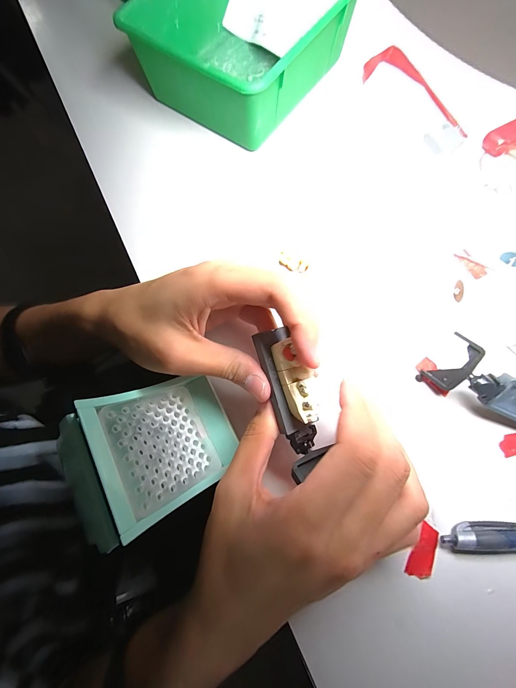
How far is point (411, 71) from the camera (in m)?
0.281
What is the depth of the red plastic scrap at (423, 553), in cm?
18.6
